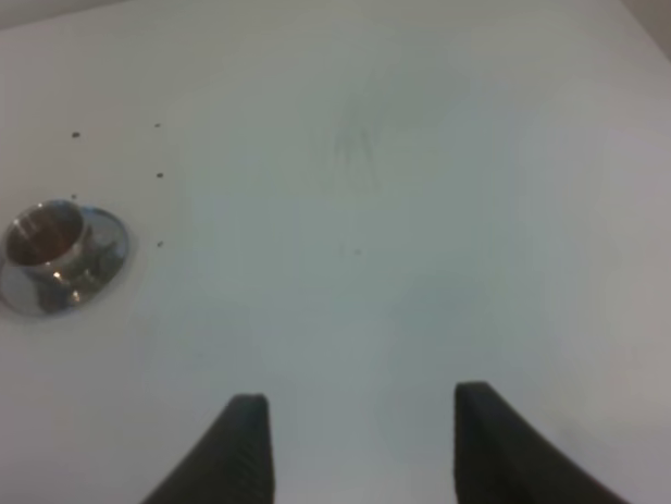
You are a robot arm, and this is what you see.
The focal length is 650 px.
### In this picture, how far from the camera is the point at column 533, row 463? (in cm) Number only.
9

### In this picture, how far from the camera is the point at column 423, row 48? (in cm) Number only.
43

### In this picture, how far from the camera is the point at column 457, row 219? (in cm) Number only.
34

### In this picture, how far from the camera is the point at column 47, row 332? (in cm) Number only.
32

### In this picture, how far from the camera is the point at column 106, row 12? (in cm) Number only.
51

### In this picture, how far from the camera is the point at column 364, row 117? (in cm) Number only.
40

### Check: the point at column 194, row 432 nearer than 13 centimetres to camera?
no

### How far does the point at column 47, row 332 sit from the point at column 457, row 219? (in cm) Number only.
21

